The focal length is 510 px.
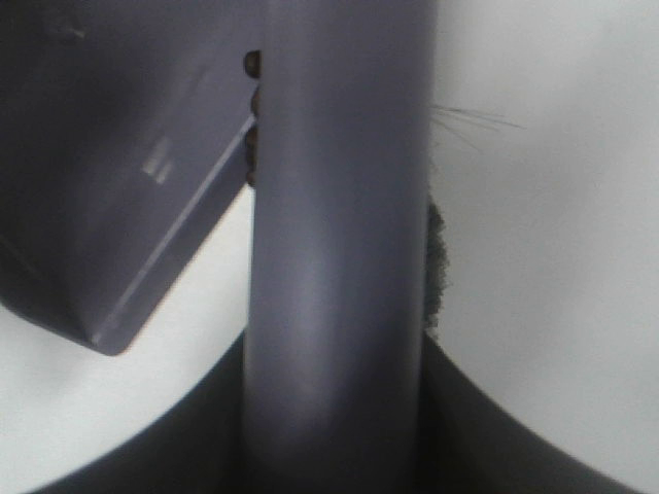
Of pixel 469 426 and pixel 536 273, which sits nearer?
pixel 469 426

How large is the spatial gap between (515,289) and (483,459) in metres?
0.110

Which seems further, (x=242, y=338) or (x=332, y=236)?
(x=242, y=338)

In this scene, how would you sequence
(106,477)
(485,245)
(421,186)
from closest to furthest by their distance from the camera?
(106,477), (421,186), (485,245)

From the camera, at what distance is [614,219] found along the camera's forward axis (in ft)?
0.542

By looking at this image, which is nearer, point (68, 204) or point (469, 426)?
point (469, 426)

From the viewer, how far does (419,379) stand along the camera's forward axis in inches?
3.60

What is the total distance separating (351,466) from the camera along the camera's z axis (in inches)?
3.19

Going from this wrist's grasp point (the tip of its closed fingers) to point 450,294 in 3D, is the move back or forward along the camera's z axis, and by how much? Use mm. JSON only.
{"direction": "forward", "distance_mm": 50}

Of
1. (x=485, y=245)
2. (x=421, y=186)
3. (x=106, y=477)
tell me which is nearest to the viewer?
(x=106, y=477)

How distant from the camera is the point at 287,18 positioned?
87mm

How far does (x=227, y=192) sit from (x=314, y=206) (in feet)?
0.316

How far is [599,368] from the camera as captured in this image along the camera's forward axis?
0.560ft

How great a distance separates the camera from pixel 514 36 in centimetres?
16.0

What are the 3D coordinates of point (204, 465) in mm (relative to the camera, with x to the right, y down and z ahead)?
(-16, 30, 66)

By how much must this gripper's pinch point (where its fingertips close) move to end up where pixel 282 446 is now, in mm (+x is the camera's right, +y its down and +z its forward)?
(-8, 3, -39)

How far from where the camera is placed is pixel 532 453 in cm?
6.9

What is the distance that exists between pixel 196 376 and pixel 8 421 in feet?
0.235

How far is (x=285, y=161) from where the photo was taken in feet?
0.279

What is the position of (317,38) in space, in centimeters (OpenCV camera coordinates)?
(-0.2, -3.1, 8.4)

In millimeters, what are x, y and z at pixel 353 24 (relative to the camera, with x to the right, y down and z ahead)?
(4, -33, 84)

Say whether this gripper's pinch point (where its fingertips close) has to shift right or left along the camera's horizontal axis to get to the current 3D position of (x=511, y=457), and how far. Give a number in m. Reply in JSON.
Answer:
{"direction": "right", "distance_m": 0.024}

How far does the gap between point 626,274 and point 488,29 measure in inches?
3.52

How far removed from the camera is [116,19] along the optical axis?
0.552ft

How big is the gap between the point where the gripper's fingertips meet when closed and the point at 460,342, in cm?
6.8

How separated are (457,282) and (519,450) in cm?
10.1

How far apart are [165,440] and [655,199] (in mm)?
160
